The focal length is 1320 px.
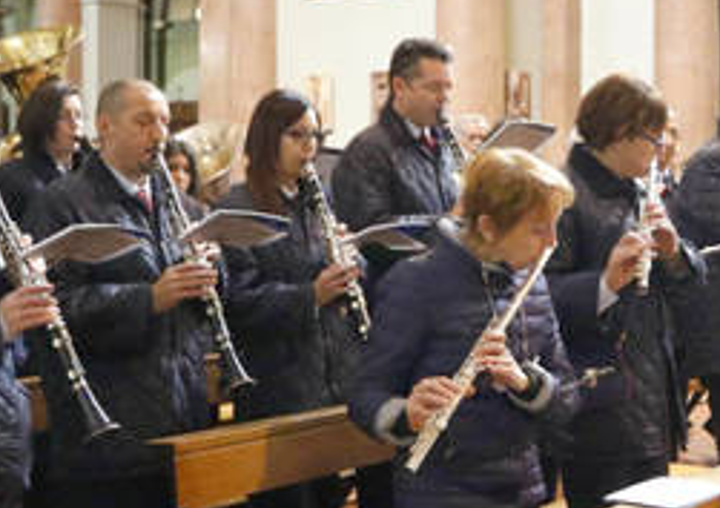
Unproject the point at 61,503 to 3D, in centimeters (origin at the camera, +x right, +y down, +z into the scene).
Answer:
(-81, 68, 369)

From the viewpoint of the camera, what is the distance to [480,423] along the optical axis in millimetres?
2846

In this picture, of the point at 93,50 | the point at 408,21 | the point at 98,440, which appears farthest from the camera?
the point at 93,50

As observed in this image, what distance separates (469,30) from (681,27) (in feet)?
6.58

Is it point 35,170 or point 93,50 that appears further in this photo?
point 93,50

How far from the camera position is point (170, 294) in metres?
3.48

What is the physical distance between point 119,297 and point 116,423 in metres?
0.34

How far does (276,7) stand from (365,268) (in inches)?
389

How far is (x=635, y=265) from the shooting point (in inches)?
130

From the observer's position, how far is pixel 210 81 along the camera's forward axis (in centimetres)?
1429

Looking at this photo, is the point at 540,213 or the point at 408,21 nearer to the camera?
the point at 540,213

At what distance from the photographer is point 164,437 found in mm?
3633

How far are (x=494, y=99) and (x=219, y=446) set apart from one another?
886 cm

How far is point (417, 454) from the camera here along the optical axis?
8.87 ft

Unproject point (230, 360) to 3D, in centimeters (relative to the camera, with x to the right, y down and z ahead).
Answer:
(-36, 30, 377)

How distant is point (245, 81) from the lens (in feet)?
45.6

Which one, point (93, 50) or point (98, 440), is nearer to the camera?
point (98, 440)

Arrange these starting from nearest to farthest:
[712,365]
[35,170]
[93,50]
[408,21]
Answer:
[712,365] → [35,170] → [408,21] → [93,50]

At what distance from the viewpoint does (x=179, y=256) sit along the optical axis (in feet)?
12.5

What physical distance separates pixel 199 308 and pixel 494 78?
8588 millimetres

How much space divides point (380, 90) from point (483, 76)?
3.99 feet

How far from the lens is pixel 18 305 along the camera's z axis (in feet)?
9.53

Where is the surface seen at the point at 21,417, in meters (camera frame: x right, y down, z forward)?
(-0.81, 0.39, 3.22)
